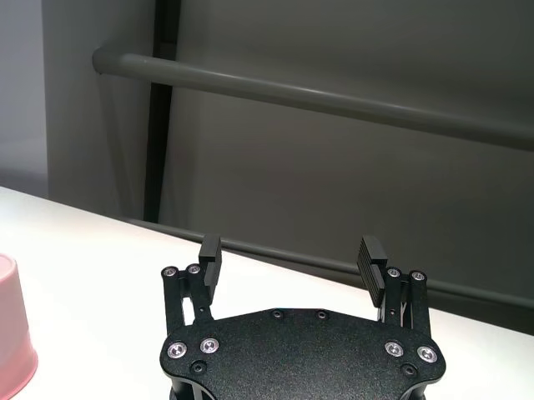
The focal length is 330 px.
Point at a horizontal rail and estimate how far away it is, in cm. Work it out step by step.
Location: (497, 132)
Opposite edges: (312, 110), (315, 88)
Apparent span = sqrt((315 - 312)^2 + (110 - 88)^2) = 22 px
Actual span ≈ 4.0 cm
Distance from the camera = focal length * actual span / apparent span = 330 * 4.0 / 22 = 60.0 cm
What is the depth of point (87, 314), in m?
0.300
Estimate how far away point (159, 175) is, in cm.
98.5
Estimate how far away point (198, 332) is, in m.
0.118
